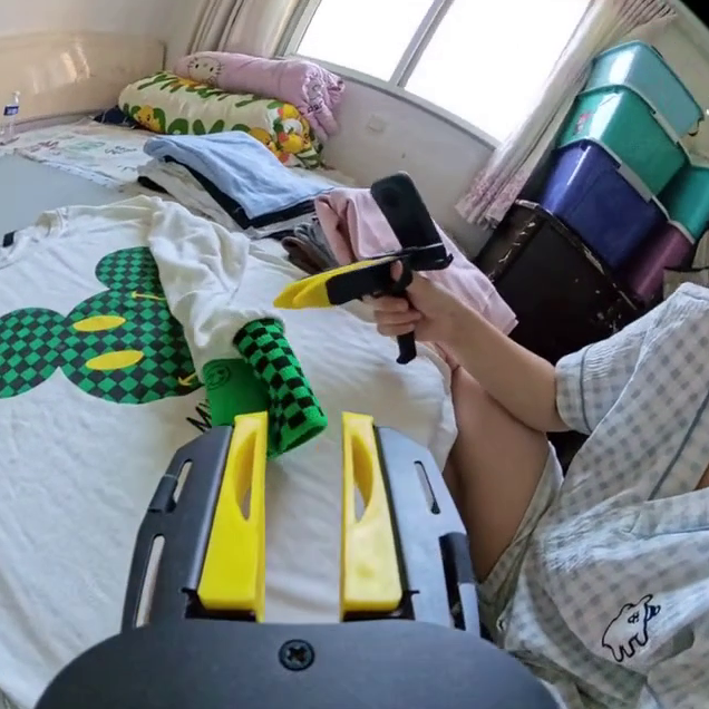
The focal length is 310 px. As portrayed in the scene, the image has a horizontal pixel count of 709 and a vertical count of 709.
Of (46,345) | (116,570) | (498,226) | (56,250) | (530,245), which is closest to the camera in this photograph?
(116,570)

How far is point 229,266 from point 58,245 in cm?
24.1

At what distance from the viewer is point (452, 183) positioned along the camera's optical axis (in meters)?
1.43

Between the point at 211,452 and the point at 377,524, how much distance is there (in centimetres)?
5.5

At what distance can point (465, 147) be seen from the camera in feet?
4.42

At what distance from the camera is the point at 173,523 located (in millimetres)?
63

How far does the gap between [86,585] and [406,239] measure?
38.0 cm

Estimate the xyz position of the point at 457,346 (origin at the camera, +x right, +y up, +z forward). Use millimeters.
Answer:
(119, 12, 358)

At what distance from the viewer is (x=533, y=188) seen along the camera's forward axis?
1.15 meters

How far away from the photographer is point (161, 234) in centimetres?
37.3

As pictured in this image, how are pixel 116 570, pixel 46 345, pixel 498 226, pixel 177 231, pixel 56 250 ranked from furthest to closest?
pixel 498 226
pixel 177 231
pixel 56 250
pixel 46 345
pixel 116 570

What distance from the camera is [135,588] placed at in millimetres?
46

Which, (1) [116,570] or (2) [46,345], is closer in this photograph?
(1) [116,570]

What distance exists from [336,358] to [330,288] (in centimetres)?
10.0

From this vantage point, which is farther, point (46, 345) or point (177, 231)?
point (177, 231)

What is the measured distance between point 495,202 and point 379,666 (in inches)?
60.91

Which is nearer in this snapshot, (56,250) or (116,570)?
(116,570)

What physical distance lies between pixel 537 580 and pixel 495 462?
0.521 feet

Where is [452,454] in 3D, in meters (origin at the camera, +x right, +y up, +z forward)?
(0.139, -0.133, 0.412)

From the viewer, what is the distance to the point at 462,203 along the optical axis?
1.38m

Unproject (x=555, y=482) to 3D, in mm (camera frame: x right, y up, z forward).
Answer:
(284, -159, 363)

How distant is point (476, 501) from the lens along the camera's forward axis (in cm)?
37.5

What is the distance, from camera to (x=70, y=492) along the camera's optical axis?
0.425 feet
